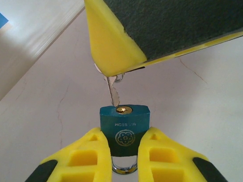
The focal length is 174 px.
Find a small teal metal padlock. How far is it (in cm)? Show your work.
Pixel: (124, 124)
Endpoints: (124, 105), (124, 156)
Size in the image = 156 − 105 = 51 px
Actual size ≈ 2.6 cm
Depth = focal length × actual size / size in the image = 174 × 2.6 / 51 = 8.9 cm
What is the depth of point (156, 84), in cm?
29.6
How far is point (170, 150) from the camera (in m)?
0.07
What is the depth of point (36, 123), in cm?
36.7
